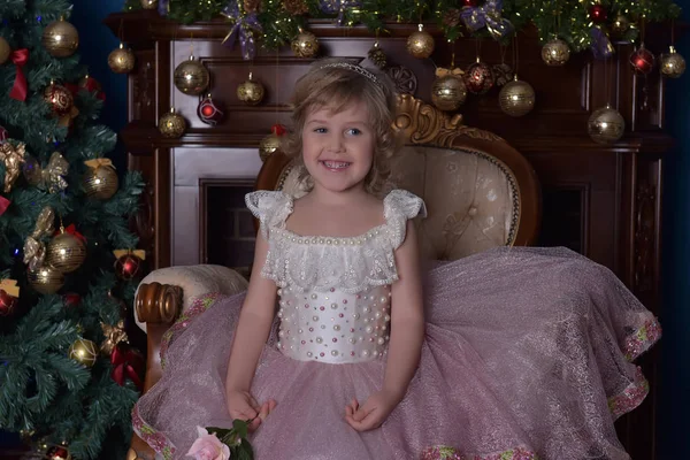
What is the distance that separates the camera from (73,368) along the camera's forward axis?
2.98 metres

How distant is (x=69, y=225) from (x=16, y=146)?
1.16ft

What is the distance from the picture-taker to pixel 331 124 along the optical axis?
7.10ft

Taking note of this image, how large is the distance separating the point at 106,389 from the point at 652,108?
2.20 m

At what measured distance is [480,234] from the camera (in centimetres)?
295

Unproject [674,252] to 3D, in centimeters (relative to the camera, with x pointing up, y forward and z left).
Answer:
(-9, 384, -137)

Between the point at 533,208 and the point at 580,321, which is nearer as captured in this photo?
the point at 580,321

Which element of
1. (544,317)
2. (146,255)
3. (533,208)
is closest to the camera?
(544,317)

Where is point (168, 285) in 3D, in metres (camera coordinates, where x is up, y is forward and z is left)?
(-0.15, 2.45, 0.47)

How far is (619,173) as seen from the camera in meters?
3.36

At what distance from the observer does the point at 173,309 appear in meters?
2.41

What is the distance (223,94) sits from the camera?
3357 mm

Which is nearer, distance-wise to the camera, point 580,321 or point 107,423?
point 580,321

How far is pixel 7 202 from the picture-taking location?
9.53ft

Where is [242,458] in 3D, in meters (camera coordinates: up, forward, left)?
(-0.45, 1.80, 0.20)

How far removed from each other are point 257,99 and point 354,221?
116cm

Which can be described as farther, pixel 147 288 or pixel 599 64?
pixel 599 64

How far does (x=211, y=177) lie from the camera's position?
345cm

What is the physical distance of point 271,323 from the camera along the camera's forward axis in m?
2.24

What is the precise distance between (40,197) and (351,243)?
1.33 meters

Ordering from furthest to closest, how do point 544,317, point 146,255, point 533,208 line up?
1. point 146,255
2. point 533,208
3. point 544,317

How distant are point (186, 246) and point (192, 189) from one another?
0.72 feet

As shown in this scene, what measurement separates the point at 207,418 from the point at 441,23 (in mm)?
1713
